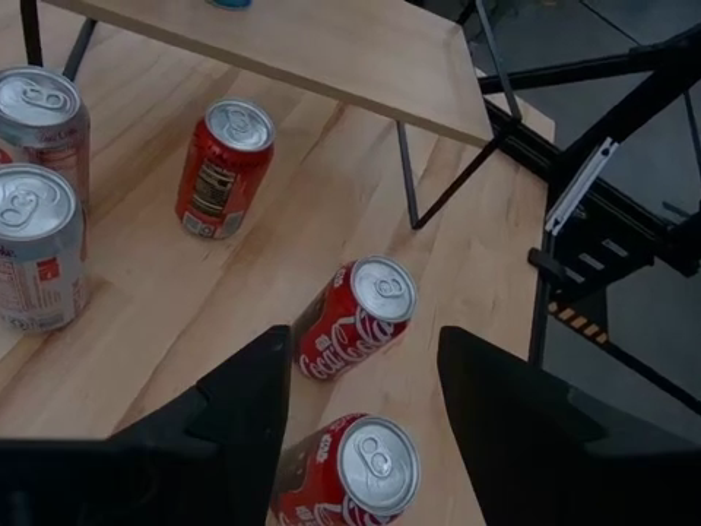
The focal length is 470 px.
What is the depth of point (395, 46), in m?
0.471
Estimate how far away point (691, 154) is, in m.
3.442
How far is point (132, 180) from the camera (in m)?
0.447
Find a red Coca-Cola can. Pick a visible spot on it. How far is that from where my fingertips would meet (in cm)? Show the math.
Where the fingertips would meet: pixel (368, 349), depth ≈ 11.0 cm
Red Coca-Cola can: pixel (355, 316), depth ≈ 33.0 cm
Forward = object depth − fingertip depth = 33.0 − 11.0 = 22.0 cm
Right of the fingertips ≈ 1.2 cm
Down from the fingertips ≈ 1.5 cm
Distance = √(forward² + right² + down²) = √(22.0² + 1.2² + 1.5²) = 22.1 cm
